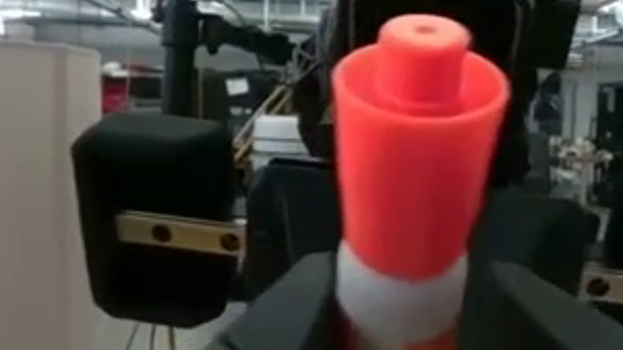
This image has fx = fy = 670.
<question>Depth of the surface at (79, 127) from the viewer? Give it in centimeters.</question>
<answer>The depth of the surface at (79, 127) is 51.3 centimeters.</answer>
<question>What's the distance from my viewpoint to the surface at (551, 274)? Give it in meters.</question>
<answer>The surface at (551, 274) appears at a camera distance of 0.153 meters.</answer>
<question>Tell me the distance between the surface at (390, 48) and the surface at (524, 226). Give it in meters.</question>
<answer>Between the surface at (390, 48) and the surface at (524, 226), the distance is 0.096 meters.</answer>
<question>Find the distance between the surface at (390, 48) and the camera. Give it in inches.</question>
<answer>The surface at (390, 48) sits 2.9 inches from the camera.</answer>
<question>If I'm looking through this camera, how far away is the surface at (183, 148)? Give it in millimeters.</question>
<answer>The range from the camera to the surface at (183, 148) is 187 millimeters.</answer>
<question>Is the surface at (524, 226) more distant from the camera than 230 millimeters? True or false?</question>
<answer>False.</answer>
